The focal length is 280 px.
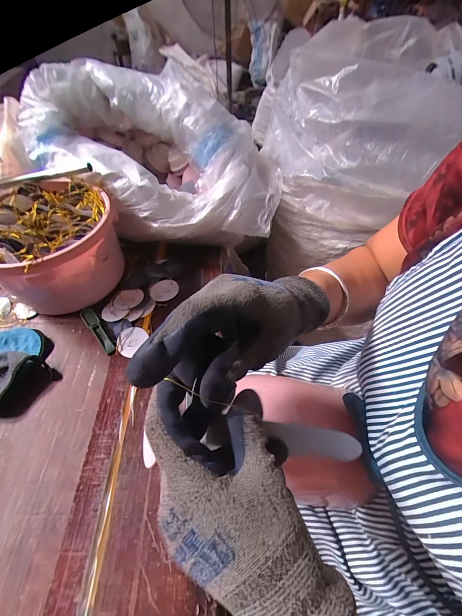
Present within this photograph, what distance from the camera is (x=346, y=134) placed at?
50.6 cm

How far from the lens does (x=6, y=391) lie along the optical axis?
387 millimetres

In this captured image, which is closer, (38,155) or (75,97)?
(38,155)

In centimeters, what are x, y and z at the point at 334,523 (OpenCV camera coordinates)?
(12.5, 26.0, 34.2)

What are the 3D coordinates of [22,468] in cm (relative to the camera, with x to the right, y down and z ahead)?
(-26.0, 20.0, 35.4)

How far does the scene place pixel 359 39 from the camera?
69.6 cm

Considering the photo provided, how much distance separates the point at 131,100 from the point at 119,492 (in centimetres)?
69.2

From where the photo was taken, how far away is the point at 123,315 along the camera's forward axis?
48.4 cm

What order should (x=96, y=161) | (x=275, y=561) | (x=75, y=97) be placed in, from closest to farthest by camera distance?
(x=275, y=561), (x=96, y=161), (x=75, y=97)

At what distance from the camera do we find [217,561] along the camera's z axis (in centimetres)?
14.3

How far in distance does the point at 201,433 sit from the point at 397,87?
57.4 centimetres

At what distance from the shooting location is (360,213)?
20.95 inches

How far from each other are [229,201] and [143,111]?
280mm

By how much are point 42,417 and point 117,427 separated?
108 millimetres

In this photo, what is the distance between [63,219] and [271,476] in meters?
0.472

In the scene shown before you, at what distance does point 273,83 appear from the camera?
1629 mm

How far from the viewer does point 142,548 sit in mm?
305

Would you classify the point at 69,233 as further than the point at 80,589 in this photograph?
Yes

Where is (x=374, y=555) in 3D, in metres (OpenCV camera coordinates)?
(0.162, 0.279, 0.319)

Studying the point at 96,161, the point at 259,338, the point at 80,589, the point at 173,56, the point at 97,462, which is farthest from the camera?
the point at 173,56

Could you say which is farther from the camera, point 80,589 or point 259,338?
point 80,589

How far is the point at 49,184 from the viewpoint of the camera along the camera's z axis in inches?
19.94

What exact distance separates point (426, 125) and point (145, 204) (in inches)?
18.49
